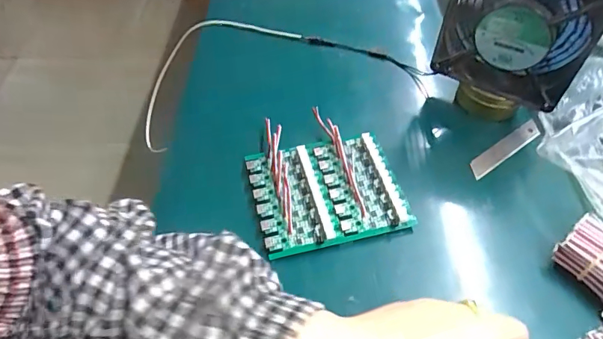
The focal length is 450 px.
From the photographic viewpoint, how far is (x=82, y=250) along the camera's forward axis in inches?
10.77

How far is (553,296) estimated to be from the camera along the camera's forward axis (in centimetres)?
34.4

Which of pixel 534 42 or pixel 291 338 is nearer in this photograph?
pixel 291 338

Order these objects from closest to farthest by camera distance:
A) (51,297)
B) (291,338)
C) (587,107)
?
(291,338) → (51,297) → (587,107)

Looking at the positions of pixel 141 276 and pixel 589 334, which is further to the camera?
pixel 589 334

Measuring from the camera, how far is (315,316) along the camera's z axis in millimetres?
260

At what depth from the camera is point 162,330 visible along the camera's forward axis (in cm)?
25.7

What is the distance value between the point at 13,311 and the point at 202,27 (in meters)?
0.380

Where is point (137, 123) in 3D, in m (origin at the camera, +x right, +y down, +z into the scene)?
(-0.650, -0.182, 1.769)

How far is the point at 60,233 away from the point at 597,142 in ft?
1.424

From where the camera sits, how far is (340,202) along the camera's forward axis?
38.2cm

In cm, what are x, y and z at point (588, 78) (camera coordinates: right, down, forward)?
(25.9, -8.3, 40.3)

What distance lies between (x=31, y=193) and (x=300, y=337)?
0.661ft

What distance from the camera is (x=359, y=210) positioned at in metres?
0.376

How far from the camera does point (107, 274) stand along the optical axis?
0.911 ft

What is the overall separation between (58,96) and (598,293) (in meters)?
1.826

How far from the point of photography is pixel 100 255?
280 mm

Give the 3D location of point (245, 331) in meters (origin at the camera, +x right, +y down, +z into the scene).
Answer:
(-0.031, 0.089, 0.246)

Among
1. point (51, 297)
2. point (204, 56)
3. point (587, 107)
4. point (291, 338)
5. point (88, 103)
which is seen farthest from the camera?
point (88, 103)

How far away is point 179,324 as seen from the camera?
0.258 m

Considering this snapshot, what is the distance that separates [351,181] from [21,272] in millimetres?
251

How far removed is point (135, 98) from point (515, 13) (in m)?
1.564

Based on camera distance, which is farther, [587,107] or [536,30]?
[587,107]
